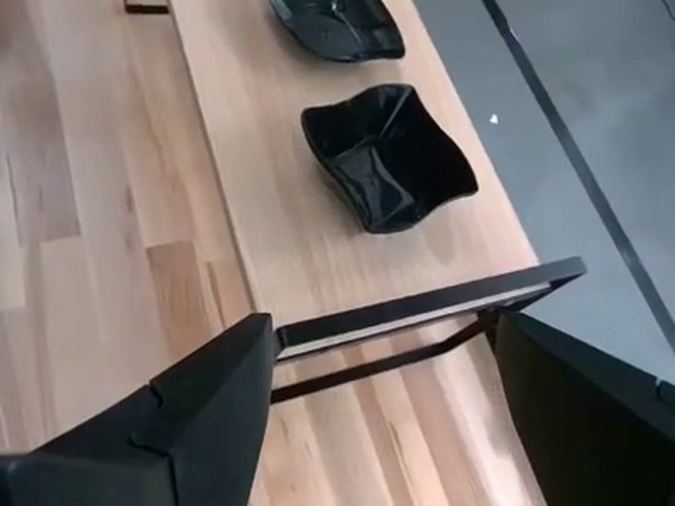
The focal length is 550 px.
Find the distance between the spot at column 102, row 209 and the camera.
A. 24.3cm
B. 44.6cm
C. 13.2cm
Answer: B
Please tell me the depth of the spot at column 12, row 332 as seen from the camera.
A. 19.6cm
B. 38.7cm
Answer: B
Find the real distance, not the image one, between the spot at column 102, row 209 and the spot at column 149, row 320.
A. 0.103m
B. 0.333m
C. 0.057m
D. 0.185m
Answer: A
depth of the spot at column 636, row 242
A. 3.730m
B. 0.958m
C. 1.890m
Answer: C
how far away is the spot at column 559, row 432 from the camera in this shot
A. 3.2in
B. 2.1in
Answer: A
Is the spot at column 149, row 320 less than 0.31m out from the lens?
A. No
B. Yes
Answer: A
